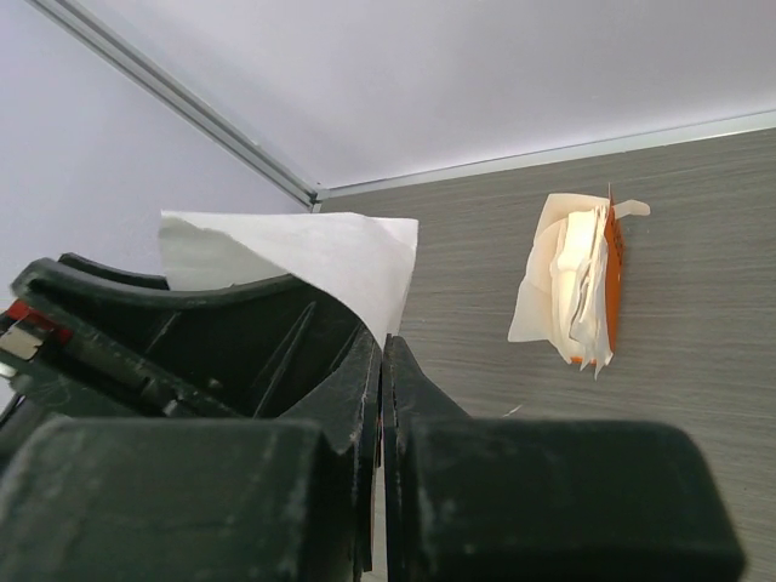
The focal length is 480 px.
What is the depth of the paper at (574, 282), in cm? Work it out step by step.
Actual size ≈ 15.7 cm
Edge pixels: (559, 350), (594, 196)
Apparent size = sqrt((594 - 559)^2 + (350 - 196)^2) = 158 px
Depth = focal length * actual size / apparent size = 480 * 15.7 / 158 = 47.7 cm
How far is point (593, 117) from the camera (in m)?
0.574
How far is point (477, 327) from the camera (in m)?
0.593
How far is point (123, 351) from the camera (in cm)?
14.2
